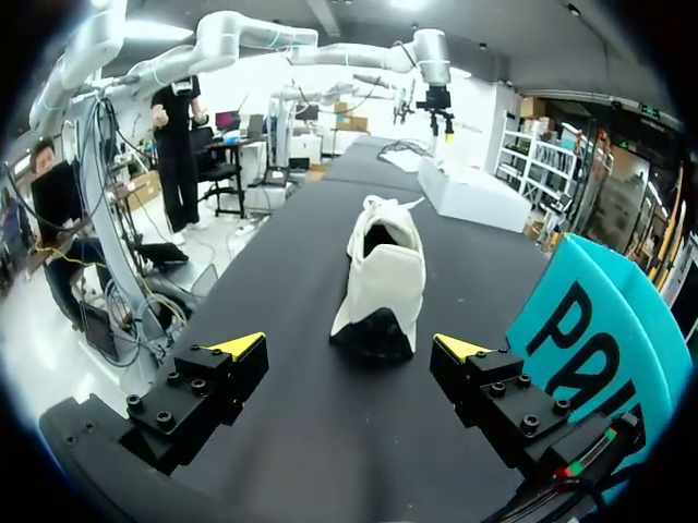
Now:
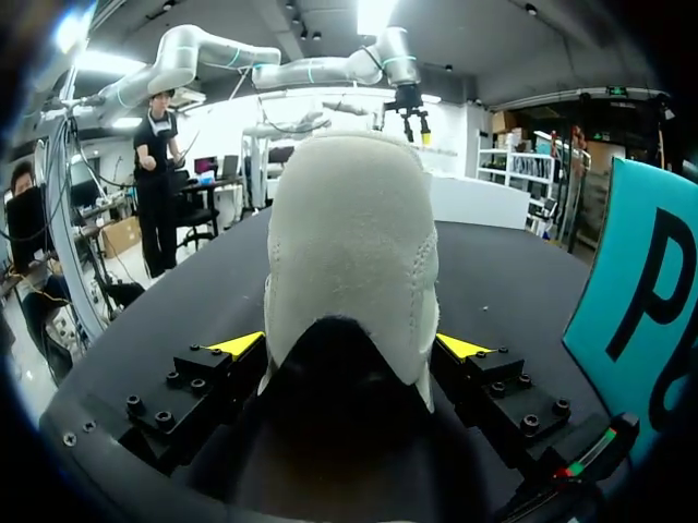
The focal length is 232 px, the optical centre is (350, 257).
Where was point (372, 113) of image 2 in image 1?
[401, 89]
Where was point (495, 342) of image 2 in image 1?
[464, 326]
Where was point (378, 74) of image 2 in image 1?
[412, 70]
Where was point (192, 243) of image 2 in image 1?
[213, 197]
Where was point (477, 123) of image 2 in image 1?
[505, 104]
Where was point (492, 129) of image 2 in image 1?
[520, 112]
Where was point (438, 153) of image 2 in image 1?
[463, 127]
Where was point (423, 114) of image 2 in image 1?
[449, 117]
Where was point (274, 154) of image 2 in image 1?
[300, 114]
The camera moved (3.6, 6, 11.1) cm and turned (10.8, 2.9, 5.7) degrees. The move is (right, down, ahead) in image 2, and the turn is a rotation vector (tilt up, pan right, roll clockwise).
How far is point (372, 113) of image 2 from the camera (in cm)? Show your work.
Same point in image 1: (401, 89)
Lens distortion: too large to triangulate
Depth ≈ 149.0 cm
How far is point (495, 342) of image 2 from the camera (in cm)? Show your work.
Same point in image 1: (464, 326)
Lens distortion: too large to triangulate
Depth ≈ 13.9 cm
